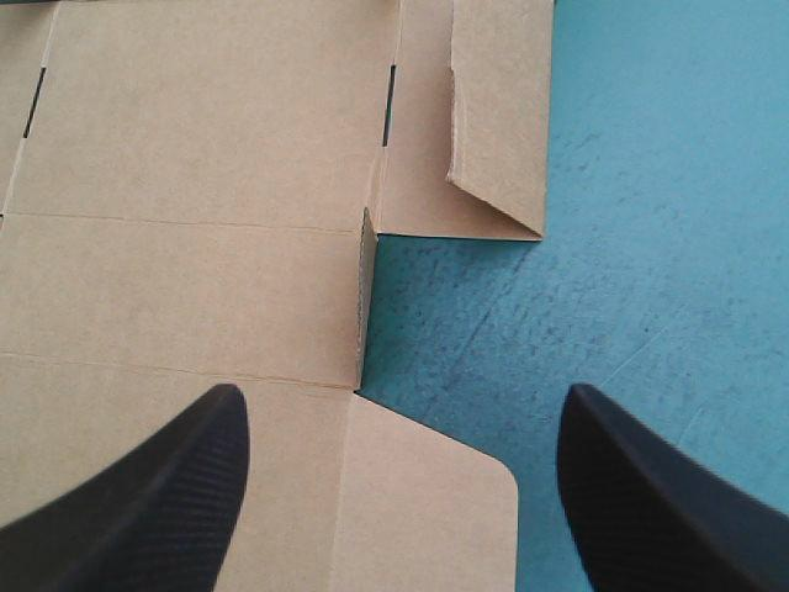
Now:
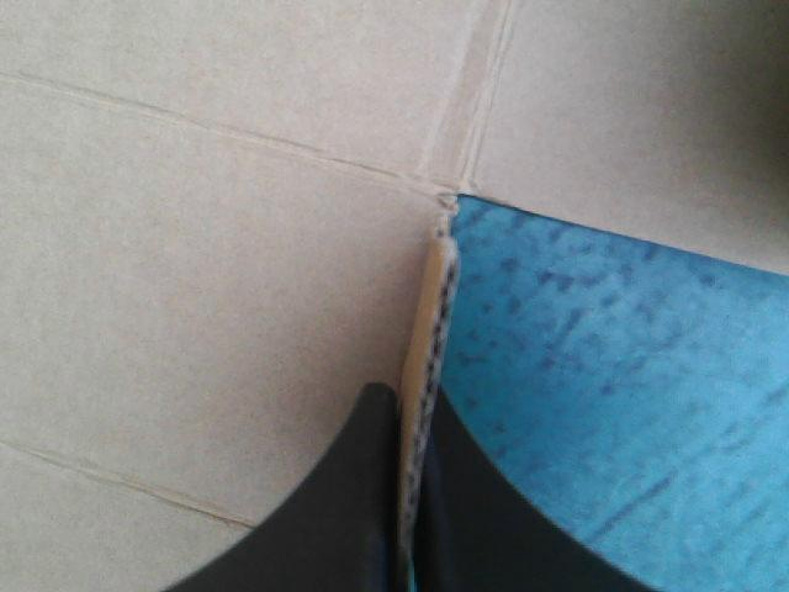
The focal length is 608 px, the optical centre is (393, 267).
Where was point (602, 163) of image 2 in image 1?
[429, 205]
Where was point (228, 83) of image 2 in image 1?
[284, 215]
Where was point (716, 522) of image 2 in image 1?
[511, 323]
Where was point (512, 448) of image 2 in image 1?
[425, 319]
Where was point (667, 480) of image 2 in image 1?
[487, 313]
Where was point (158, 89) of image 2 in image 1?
[257, 225]
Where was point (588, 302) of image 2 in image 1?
[439, 255]
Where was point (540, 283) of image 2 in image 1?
[419, 253]
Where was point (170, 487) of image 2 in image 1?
[291, 378]
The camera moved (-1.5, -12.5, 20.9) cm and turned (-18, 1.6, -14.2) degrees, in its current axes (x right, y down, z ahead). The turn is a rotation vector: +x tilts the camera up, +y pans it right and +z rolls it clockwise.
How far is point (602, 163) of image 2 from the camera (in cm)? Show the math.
In image 1: (429, 205)
Lens distortion: small
Without the rotation = (429, 205) rotated by (18, -1.6, 14.2) degrees = (455, 11)
Parallax in y = 11 - 163 = -152 px
Pixels from centre = 11 - 267 = -256 px
Depth = (focal length * move down - pixels from centre * move ahead) / parallax = (608 * (-12.5) - (-256) * 20.9) / (-152) = (-7600 - (-5350.4)) / (-152) = -2249.6 / (-152) = 14.8 cm
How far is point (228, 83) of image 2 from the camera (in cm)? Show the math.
In image 1: (284, 215)
Lens distortion: small
Without the rotation = (284, 215) rotated by (18, -1.6, 14.2) degrees = (299, -20)
Parallax in y = -20 - 83 = -103 px
Pixels from centre = -20 - 267 = -287 px
Depth = (focal length * move down - pixels from centre * move ahead) / parallax = (608 * (-12.5) - (-287) * 20.9) / (-103) = (-7600 - (-5998.3)) / (-103) = -1601.7 / (-103) = 15.6 cm
